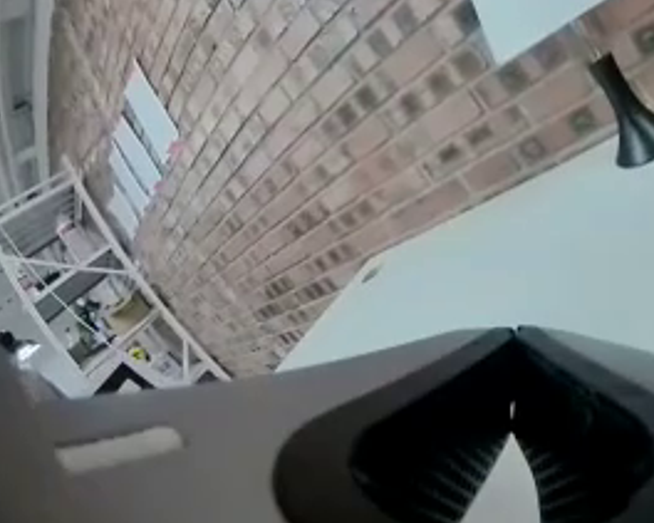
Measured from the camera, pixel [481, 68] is 19.6 inches away.
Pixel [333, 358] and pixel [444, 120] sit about 16.8 inches from each other.
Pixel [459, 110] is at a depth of 22.5 inches.
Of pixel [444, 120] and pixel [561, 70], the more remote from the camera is pixel [444, 120].
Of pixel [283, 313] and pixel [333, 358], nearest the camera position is pixel [333, 358].
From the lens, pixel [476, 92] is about 20.9 inches away.
